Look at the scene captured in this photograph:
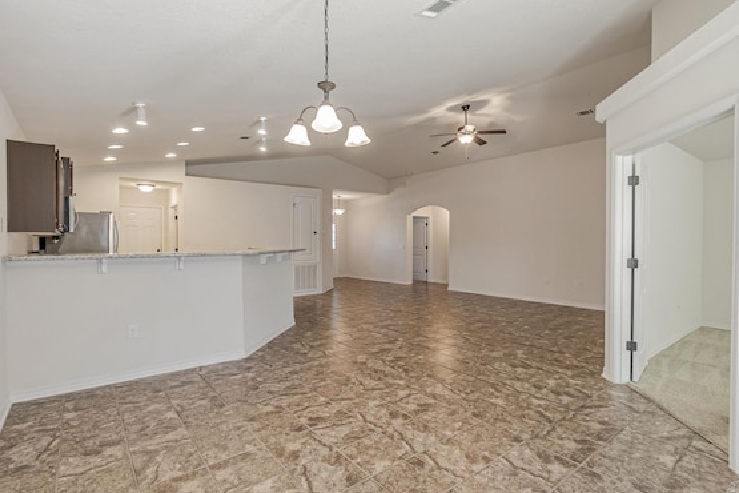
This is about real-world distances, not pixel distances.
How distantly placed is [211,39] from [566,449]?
3.51 meters

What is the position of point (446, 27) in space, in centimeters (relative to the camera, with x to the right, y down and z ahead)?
(57, -161, 288)

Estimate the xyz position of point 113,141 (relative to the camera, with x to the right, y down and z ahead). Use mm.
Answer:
(-3363, -1379, 5267)

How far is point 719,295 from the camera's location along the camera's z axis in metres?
5.59

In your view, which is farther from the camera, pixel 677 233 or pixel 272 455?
pixel 677 233

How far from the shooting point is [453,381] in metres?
3.64

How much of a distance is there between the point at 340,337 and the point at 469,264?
505cm

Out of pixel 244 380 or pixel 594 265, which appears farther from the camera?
pixel 594 265

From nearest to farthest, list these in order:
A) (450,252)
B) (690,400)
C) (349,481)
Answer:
(349,481), (690,400), (450,252)

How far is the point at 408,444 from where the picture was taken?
2.54 meters

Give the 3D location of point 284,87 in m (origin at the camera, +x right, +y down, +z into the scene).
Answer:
(-0.81, -1.52, 3.78)

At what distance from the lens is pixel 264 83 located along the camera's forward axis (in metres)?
3.63

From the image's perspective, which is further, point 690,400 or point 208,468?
point 690,400

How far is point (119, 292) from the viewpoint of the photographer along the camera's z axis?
3.69 m

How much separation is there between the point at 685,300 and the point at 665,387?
2.39 metres

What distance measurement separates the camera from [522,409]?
3020 mm

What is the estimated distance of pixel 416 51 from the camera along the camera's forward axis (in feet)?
10.6

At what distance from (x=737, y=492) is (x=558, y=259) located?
597cm

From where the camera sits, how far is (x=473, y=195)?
9231 millimetres

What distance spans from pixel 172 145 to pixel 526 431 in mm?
5924

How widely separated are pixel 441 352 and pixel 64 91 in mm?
4389

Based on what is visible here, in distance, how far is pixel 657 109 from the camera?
2.82m

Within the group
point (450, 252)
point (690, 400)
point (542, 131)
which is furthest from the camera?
point (450, 252)
